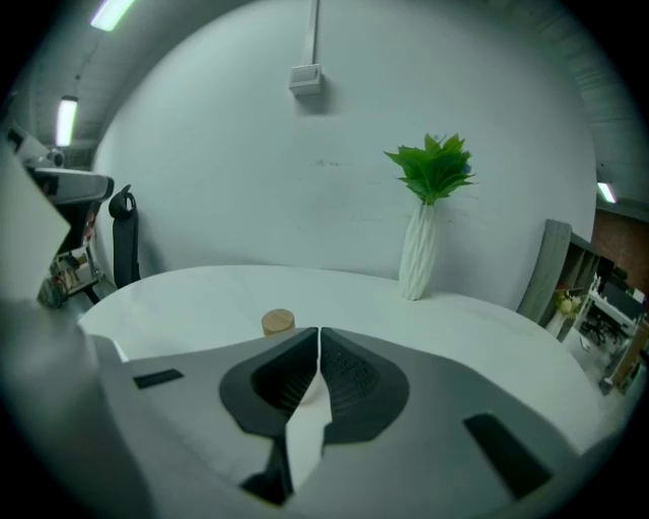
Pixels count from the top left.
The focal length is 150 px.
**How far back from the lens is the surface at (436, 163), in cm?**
20.2 cm

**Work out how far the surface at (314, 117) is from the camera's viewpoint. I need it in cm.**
34.4 cm

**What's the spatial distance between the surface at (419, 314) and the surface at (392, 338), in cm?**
9.1 cm

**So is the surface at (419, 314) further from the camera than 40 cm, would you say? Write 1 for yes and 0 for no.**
0

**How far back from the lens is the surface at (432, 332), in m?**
0.234 m

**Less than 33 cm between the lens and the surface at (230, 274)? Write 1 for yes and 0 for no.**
0

